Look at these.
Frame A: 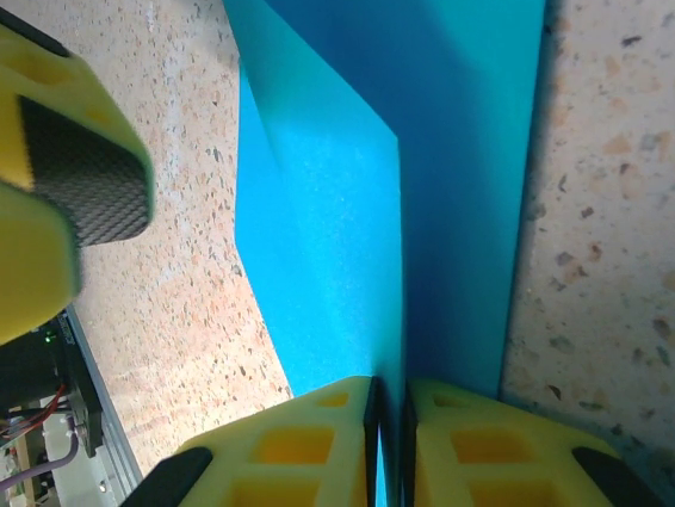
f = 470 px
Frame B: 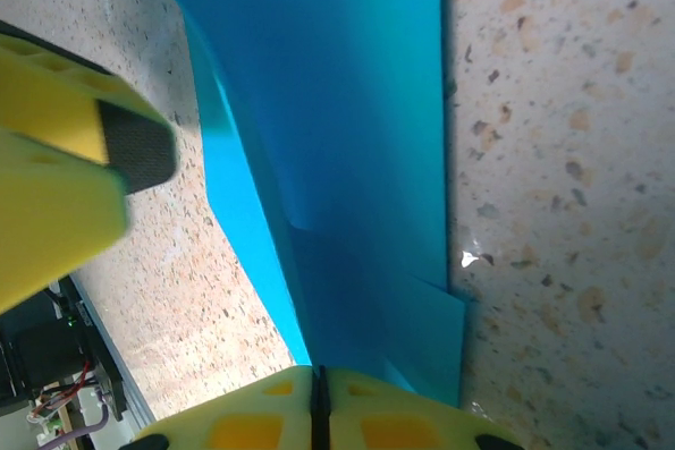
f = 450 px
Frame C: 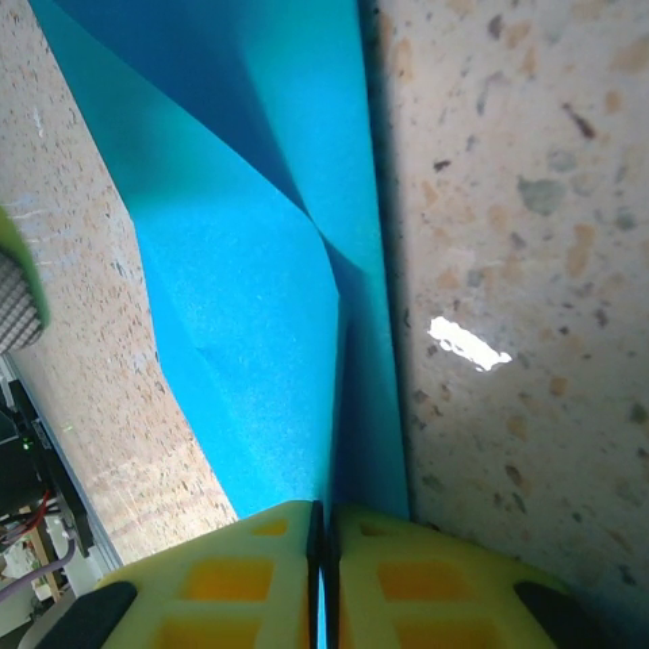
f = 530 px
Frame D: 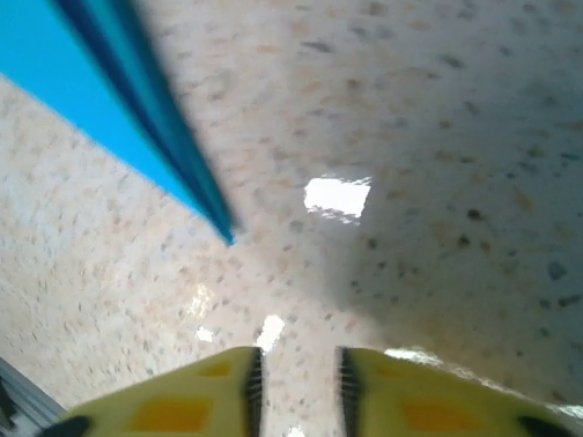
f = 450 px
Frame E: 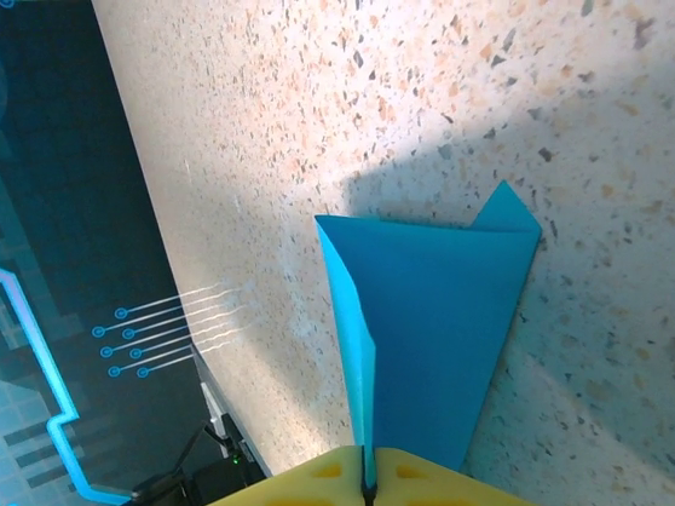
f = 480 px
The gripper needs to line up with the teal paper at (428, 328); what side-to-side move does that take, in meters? Right: 0.014 meters.
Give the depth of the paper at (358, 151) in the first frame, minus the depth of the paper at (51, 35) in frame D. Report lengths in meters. -0.030 meters.
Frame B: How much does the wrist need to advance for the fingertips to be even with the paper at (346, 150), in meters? 0.021 meters.
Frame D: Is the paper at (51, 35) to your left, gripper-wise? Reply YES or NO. YES.
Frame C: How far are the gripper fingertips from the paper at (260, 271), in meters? 0.046 meters.
